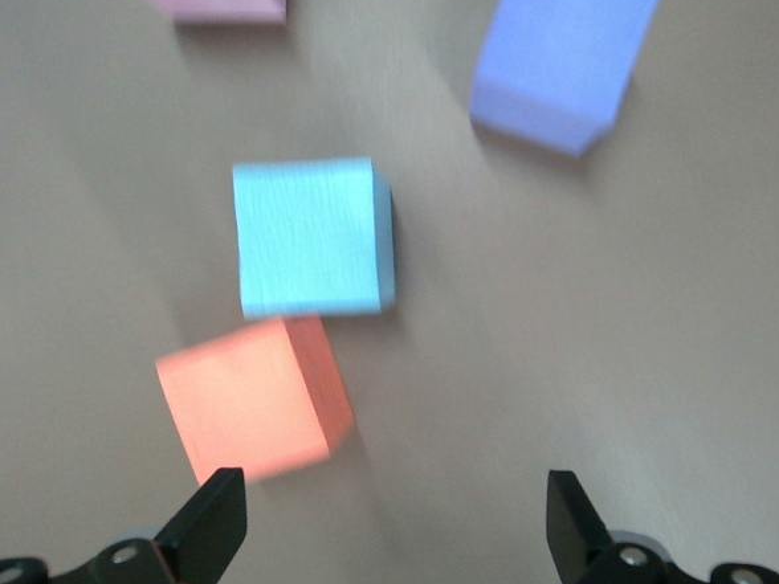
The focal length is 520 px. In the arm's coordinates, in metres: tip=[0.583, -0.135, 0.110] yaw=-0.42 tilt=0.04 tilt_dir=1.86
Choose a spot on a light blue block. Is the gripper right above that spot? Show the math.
Light blue block: at (563, 41)
Where the gripper would land: (415, 406)
Gap right in the image ≈ 0.068 m
Gap up in the image ≈ 0.165 m
Image right, in the arm's axes = (cos(yaw), sin(yaw)) = (cos(-0.42), sin(-0.42)) = (0.913, -0.408)
Image up, in the arm's axes = (-sin(yaw), cos(yaw)) = (0.408, 0.913)
Move = gap right × image right + gap up × image up = 0.068 × (0.913, -0.408) + 0.165 × (0.408, 0.913) = (0.129, 0.123) m
New position = tip + move = (0.583, -0.135) + (0.129, 0.123) = (0.712, -0.012) m
Length of the move = √(0.129² + 0.123²) = 0.178 m
Lined up (within 0.02 m)? 0.178 ≥ 0.02, so no
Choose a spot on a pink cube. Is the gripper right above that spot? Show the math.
Pink cube: at (192, 1)
Where the gripper would land: (415, 406)
Gap right in the image ≈ -0.104 m
Gap up in the image ≈ 0.209 m
Image right, in the arm's axes = (cos(yaw), sin(yaw)) = (cos(-0.42), sin(-0.42)) = (0.913, -0.408)
Image up, in the arm's axes = (-sin(yaw), cos(yaw)) = (0.408, 0.913)
Move = gap right × image right + gap up × image up = -0.104 × (0.913, -0.408) + 0.209 × (0.408, 0.913) = (-0.010, 0.233) m
New position = tip + move = (0.583, -0.135) + (-0.010, 0.233) = (0.573, 0.098) m
Length of the move = √((-0.010)² + 0.233²) = 0.233 m
Lined up (within 0.02 m)? 0.233 ≥ 0.02, so no
